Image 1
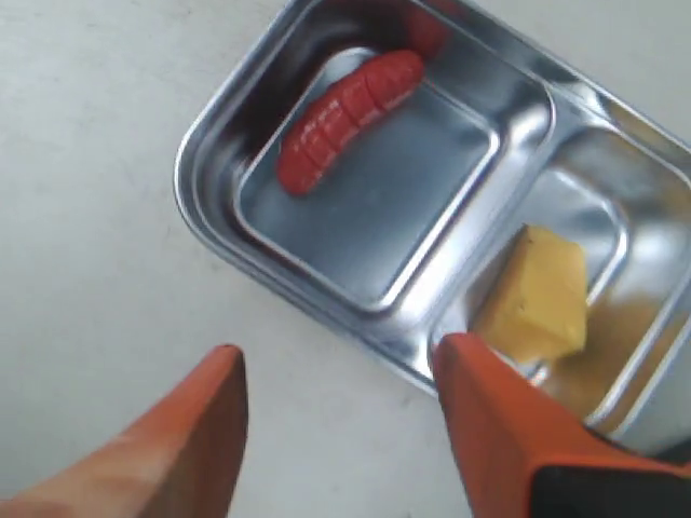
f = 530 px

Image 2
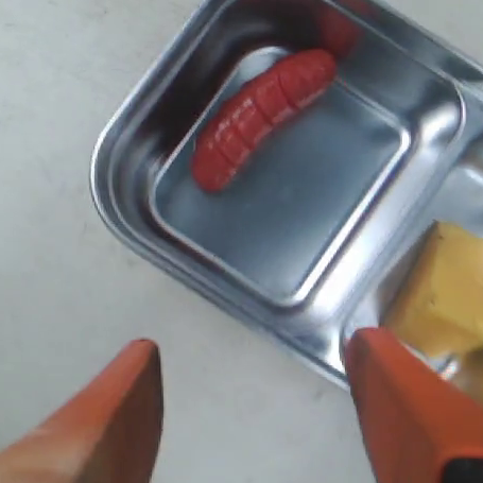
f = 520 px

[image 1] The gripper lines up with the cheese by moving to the right.
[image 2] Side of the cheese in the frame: right.
